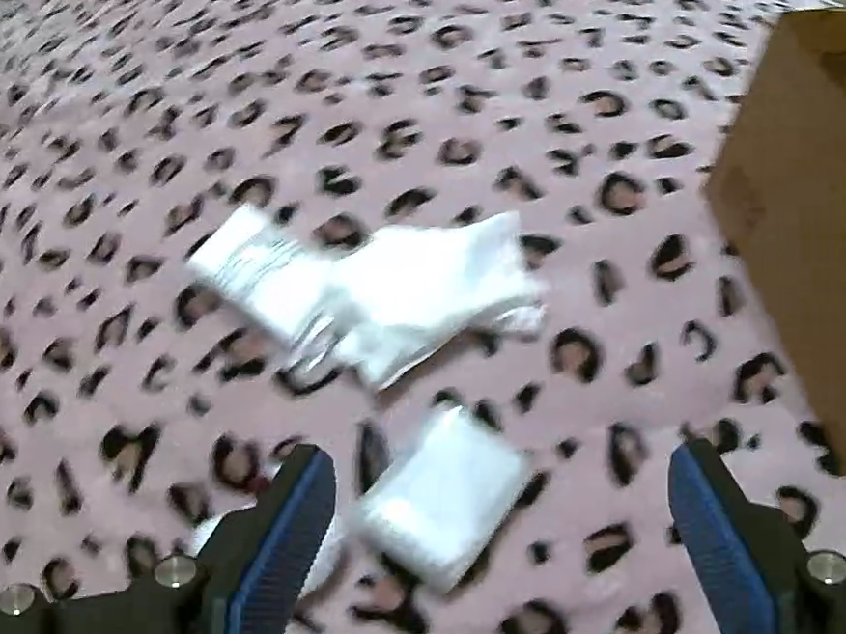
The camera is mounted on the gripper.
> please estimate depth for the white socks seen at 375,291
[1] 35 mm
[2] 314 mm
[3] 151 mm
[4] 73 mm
[2] 314 mm
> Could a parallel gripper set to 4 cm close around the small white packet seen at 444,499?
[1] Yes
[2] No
[2] No
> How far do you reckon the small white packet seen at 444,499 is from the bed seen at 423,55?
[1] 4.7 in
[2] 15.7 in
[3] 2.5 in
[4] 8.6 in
[2] 15.7 in
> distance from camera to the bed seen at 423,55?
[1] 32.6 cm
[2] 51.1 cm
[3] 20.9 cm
[2] 51.1 cm
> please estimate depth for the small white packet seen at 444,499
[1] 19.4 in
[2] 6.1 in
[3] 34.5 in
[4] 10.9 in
[4] 10.9 in
